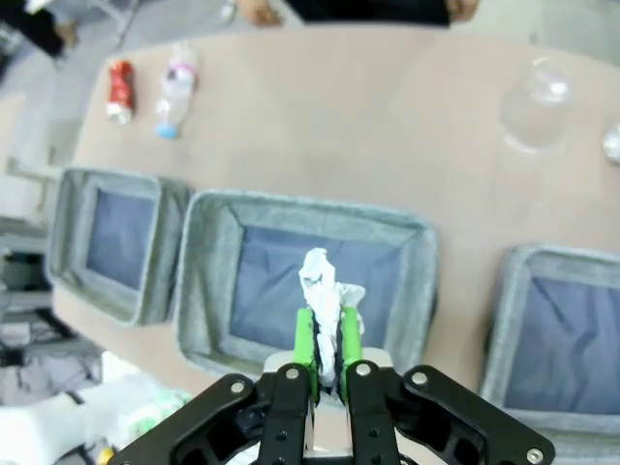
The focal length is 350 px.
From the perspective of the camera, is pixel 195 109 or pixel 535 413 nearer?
pixel 535 413

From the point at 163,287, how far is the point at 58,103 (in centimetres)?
280.3

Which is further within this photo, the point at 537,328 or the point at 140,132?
the point at 140,132

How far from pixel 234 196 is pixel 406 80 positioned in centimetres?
26.8

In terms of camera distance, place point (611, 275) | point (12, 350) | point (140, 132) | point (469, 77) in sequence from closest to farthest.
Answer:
point (611, 275), point (469, 77), point (140, 132), point (12, 350)

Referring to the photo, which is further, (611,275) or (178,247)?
(178,247)

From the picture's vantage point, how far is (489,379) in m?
0.293

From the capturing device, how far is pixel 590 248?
33.2cm

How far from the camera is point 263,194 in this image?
1.256 ft

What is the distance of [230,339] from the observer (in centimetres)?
47.1

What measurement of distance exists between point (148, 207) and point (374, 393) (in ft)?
1.778

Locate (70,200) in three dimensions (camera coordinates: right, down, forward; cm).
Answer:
(-45.5, -8.1, 57.2)

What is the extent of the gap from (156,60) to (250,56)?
0.226 meters

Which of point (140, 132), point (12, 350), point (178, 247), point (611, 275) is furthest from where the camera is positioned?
point (12, 350)

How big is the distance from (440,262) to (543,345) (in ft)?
0.541

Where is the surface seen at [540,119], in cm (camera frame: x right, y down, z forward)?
(29.2, -15.4, 36.1)

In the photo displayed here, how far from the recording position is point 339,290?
14.5 centimetres

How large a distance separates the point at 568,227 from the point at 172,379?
606 mm

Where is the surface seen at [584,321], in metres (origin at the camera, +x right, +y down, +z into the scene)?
(0.327, 0.093, 0.321)

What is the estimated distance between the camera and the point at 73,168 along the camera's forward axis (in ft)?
1.767

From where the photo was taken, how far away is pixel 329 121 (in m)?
0.457

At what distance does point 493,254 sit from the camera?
1.232ft

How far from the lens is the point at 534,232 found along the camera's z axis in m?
0.359
